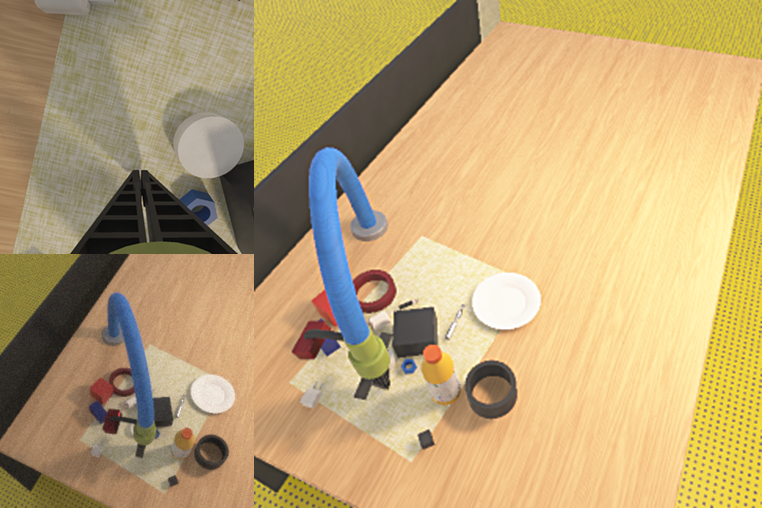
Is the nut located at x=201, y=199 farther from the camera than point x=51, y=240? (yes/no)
no
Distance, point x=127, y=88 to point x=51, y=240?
153mm
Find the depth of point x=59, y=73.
154mm
